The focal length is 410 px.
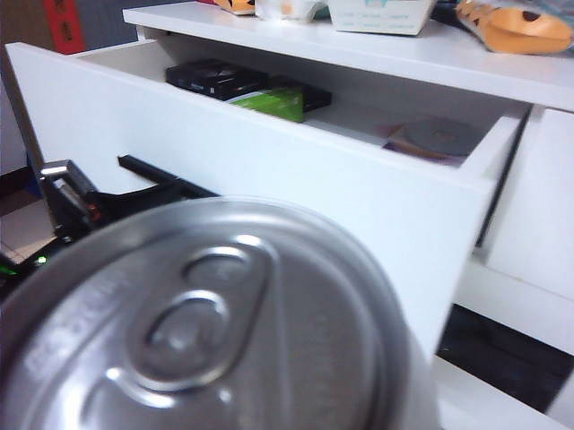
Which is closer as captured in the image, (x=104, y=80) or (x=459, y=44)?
(x=104, y=80)

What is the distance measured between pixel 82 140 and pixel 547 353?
0.603 metres

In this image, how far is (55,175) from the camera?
15.87 inches

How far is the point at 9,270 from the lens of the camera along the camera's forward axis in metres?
0.331

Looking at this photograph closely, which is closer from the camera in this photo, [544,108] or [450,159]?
[544,108]

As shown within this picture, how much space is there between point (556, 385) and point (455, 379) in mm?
123

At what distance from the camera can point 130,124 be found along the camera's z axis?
41.9 cm

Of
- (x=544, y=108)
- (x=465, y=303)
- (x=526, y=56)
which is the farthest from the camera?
(x=465, y=303)

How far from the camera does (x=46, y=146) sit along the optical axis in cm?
55.5

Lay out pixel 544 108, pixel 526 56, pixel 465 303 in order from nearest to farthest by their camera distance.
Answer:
pixel 544 108
pixel 526 56
pixel 465 303

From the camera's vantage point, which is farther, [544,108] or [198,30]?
[198,30]

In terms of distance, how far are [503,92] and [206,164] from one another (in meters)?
0.281

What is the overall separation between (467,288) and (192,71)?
50.2 cm

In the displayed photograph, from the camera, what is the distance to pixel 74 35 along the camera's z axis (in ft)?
5.611

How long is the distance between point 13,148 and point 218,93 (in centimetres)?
164.1

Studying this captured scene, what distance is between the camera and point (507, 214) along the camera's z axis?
43.1 cm

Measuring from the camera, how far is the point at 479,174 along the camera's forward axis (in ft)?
1.007

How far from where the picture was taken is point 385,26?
1.641 feet

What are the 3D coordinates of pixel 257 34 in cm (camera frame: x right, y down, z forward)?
(-4.3, -22.5, 51.4)

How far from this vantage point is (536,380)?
0.503 meters

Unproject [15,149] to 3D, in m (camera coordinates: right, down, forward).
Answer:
(-1.220, -0.285, 1.806)

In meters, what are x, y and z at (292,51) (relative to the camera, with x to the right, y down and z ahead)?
(0.001, -0.196, 0.495)

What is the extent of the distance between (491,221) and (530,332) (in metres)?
0.148
